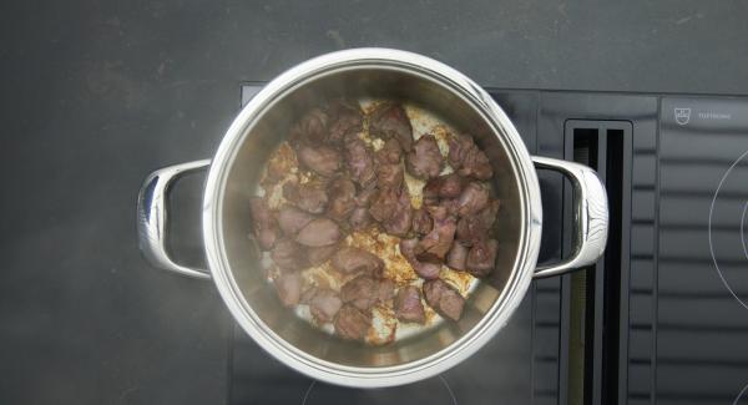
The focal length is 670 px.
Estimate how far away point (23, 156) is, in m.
0.651
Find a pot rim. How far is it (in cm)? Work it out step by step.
Location: (464, 340)
Opposite edges: (349, 385), (402, 51)
Size in pixels = √((402 - 349)² + (385 - 51)²) = 338 px
Actual size ≈ 25.3 cm
Distance = focal length · actual size / size in pixels = 670 · 25.3 / 338 = 50.2 cm
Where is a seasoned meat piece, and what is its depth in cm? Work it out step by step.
Location: (357, 262)
Opposite edges: (333, 257), (383, 266)
Size in pixels = √((383 - 333)² + (266 - 257)²) = 51 px
Actual size ≈ 4.4 cm
Distance = focal length · actual size / size in pixels = 670 · 4.4 / 51 = 57.8 cm
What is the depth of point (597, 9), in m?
0.652
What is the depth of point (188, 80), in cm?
65.0
